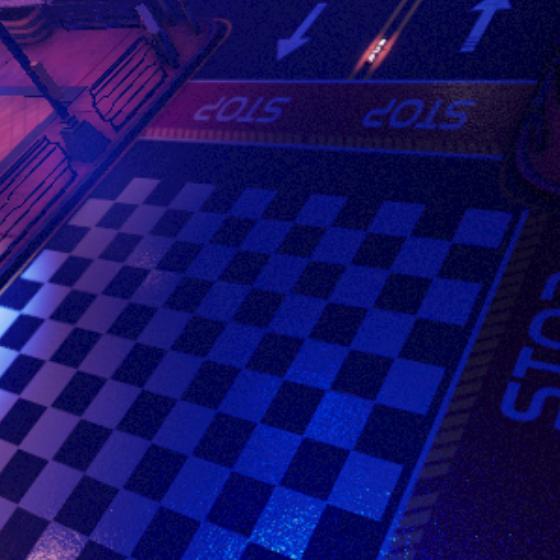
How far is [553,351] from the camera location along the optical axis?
8.80 m

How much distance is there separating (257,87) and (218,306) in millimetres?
7957

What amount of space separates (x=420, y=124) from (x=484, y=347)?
21.5 ft

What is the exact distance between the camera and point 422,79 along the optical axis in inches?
602

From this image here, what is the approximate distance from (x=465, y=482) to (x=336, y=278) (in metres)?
5.03

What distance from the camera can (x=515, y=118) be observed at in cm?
1297

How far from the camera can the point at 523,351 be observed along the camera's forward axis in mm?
9018

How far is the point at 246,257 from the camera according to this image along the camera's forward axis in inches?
521

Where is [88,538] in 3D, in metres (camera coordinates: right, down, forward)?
(-3.07, 4.25, 9.88)

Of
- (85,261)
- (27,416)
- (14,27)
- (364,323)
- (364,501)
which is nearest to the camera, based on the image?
(364,501)

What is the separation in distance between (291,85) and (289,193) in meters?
4.57

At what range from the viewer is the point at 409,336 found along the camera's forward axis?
1012 centimetres

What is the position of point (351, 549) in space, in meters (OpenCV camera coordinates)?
(0.99, 3.81, 7.94)

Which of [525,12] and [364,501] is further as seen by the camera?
[525,12]

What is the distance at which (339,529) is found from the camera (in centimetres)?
823

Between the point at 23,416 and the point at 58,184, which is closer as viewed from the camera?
the point at 23,416

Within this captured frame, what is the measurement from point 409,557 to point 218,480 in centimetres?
349

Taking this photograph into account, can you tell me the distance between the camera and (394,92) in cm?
1535

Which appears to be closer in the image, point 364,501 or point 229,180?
point 364,501

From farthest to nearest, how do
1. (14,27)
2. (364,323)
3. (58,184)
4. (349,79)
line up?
(14,27) → (58,184) → (349,79) → (364,323)

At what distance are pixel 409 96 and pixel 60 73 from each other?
1306 centimetres

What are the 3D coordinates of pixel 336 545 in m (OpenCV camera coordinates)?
(0.79, 3.80, 8.07)

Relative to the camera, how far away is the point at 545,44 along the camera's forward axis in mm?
14398
